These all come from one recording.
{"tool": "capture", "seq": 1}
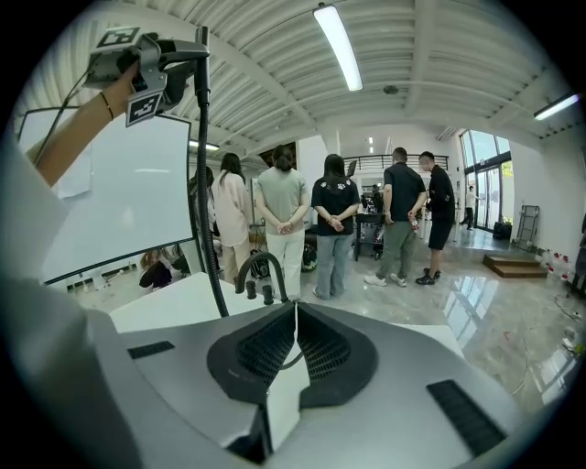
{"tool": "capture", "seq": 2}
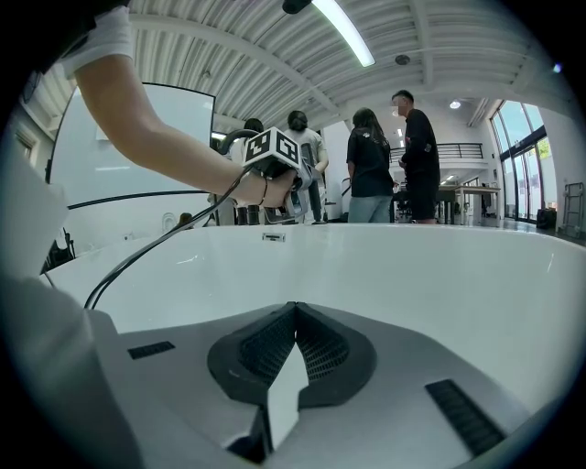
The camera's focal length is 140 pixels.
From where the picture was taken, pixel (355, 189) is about 3.2 feet away.
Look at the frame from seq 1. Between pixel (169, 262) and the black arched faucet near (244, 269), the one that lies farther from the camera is pixel (169, 262).
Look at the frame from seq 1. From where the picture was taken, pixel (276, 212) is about 3.6 feet away.
